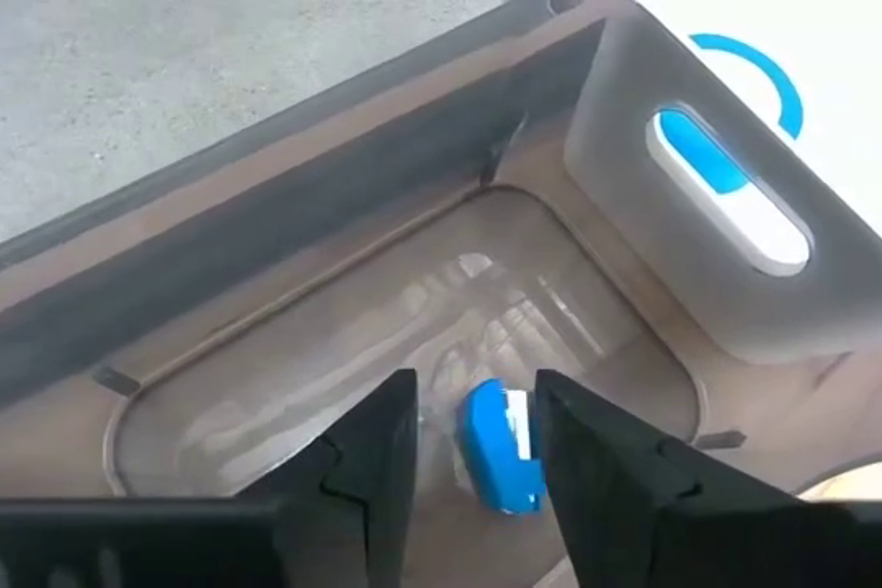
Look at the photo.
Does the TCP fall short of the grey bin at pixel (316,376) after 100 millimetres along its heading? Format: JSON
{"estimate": false}
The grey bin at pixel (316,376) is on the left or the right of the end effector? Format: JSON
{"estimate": "left"}
